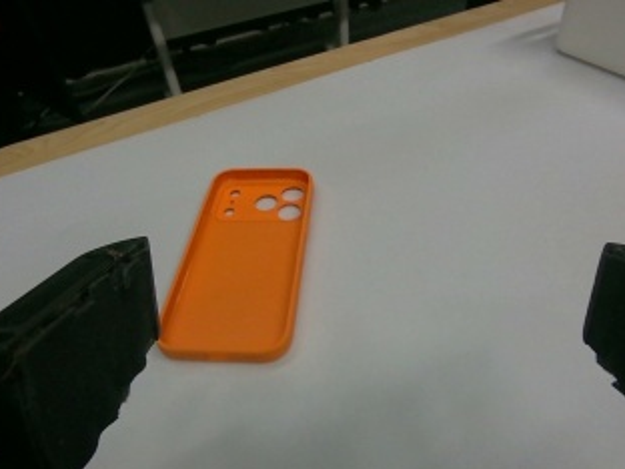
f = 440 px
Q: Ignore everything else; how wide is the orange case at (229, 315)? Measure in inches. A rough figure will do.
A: ~3 in
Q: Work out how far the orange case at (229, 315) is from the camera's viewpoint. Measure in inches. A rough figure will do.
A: ~10 in
